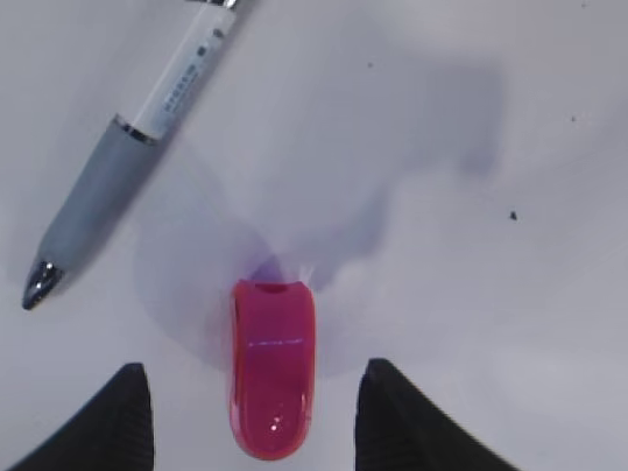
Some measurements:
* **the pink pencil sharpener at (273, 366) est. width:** 0.7 in
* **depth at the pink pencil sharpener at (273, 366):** 5.1 in
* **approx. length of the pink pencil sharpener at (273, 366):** 1.6 in
